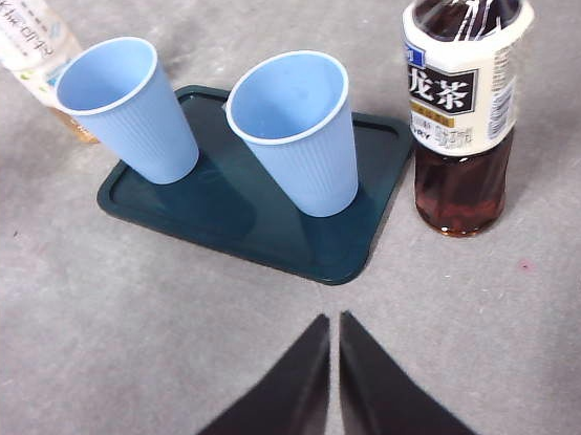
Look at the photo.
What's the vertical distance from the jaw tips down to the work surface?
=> 20.3 centimeters
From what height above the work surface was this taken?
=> 32.1 centimeters
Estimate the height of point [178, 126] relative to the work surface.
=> 5.0 centimeters
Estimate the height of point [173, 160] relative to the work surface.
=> 2.8 centimeters
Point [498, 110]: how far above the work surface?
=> 11.5 centimeters
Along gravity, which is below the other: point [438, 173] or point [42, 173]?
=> Point [42, 173]
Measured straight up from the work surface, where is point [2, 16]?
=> 14.6 centimeters
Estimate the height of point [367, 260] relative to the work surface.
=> 0.0 centimeters
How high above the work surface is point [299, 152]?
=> 9.4 centimeters
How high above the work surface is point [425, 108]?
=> 12.1 centimeters
